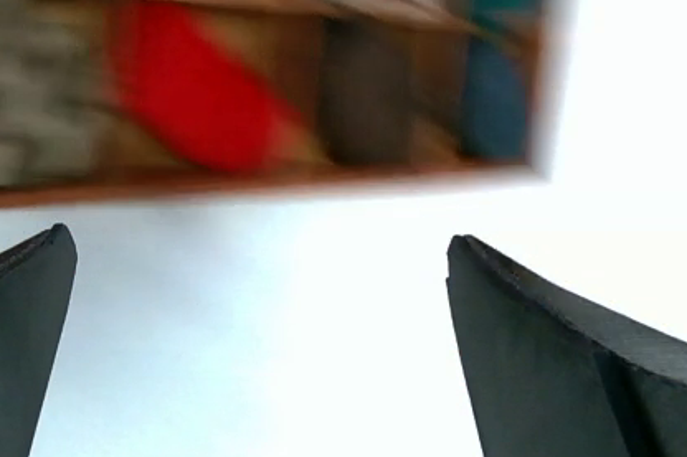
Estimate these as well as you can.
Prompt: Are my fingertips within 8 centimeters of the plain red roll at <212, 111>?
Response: no

